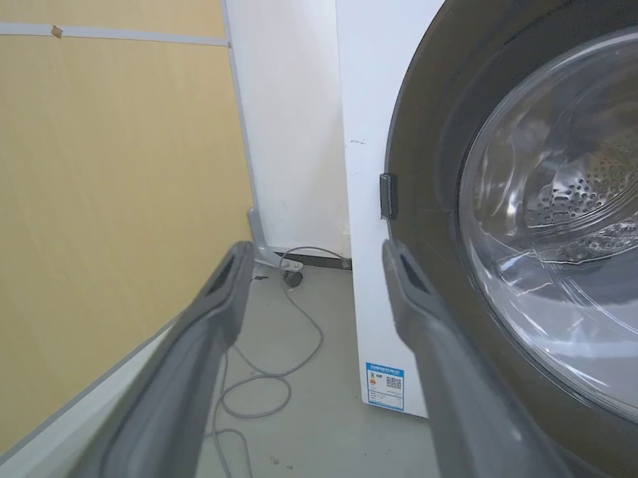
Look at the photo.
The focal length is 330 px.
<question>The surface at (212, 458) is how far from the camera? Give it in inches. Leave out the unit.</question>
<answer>24.6</answer>
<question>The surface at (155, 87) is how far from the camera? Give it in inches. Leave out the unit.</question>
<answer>30.0</answer>
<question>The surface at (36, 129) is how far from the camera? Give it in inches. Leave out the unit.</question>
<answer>22.0</answer>
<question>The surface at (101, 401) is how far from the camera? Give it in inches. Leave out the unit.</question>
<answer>29.6</answer>
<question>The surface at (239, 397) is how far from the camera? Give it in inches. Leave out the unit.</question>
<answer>29.5</answer>
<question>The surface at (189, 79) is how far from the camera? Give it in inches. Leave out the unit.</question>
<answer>33.4</answer>
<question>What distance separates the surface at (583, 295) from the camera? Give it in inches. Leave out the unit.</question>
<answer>16.6</answer>
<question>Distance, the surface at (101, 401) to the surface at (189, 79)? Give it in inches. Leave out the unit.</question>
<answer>32.3</answer>
